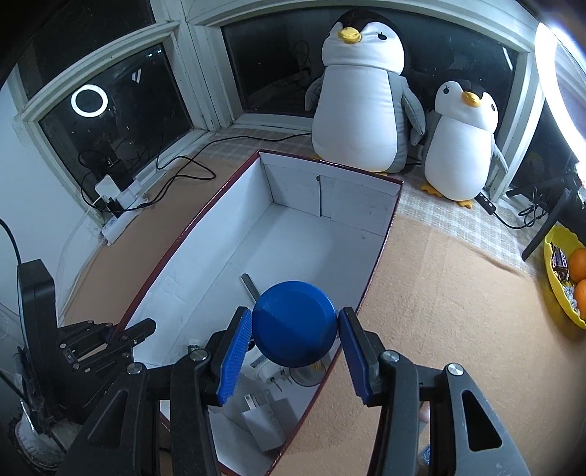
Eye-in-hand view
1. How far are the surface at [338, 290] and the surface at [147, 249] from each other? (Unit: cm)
~33.9 centimetres
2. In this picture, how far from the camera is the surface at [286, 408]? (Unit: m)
It's roughly 0.202 metres from the lens.
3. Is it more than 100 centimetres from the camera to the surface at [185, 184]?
No.
